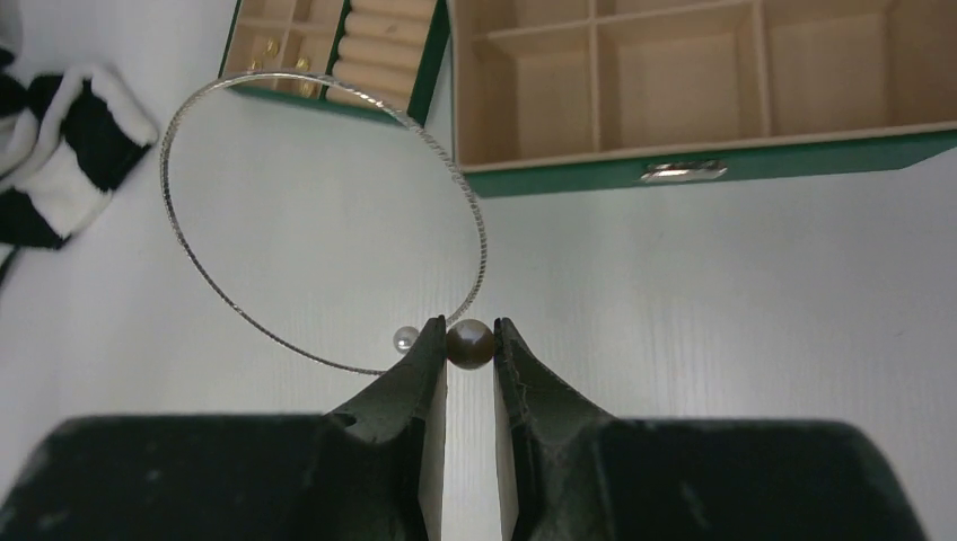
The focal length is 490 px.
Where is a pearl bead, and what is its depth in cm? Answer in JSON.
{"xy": [470, 338], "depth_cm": 12.5}
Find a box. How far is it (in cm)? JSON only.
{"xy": [623, 92], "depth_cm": 28.8}
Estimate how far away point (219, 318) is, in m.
0.364
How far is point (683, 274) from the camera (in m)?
0.278
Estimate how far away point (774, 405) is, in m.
0.264
